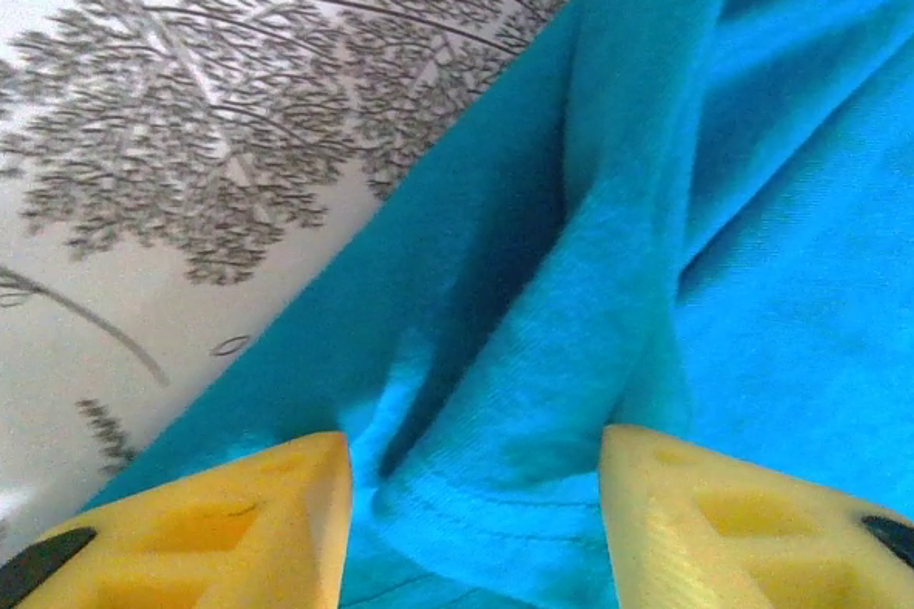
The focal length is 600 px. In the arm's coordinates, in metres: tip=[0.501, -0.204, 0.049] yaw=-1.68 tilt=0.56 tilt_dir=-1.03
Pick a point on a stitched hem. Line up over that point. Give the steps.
Stitched hem: pixel (521, 486)
Going straight down, the gripper lands at: (476, 459)
Gap right in the image ≈ 0.007 m
Gap up in the image ≈ -0.005 m
Image right, in the arm's axes = (cos(yaw), sin(yaw)) = (cos(-1.68), sin(-1.68)) = (-0.109, -0.994)
Image up, in the arm's axes = (-sin(yaw), cos(yaw)) = (0.994, -0.109)
Move = gap right × image right + gap up × image up = 0.007 × (-0.109, -0.994) + (-0.005) × (0.994, -0.109) = (-0.006, -0.006) m
Target = tip + move = (0.501, -0.204) + (-0.006, -0.006) = (0.495, -0.210) m
Length of the move = √((-0.006)² + (-0.006)²) = 0.008 m
Lined up before the move (within 0.02 m)? 0.008 < 0.02, so yes
